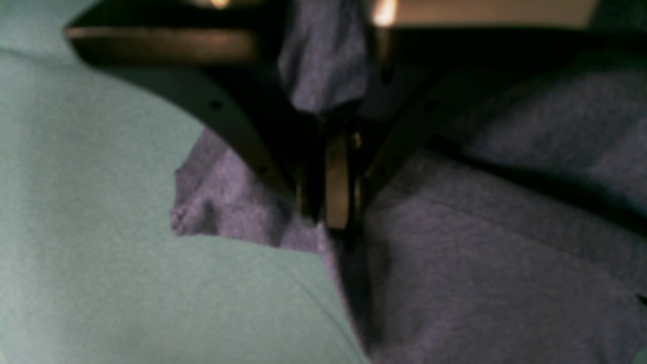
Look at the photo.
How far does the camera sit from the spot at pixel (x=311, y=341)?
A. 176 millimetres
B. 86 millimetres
A
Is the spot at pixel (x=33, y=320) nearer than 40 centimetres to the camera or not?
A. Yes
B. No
A
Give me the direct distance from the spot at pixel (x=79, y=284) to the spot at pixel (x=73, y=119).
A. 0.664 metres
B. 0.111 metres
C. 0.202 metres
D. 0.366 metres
B
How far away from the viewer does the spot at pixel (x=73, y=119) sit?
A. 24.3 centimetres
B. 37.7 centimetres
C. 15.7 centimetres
C
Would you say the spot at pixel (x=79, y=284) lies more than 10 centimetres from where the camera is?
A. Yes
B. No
A
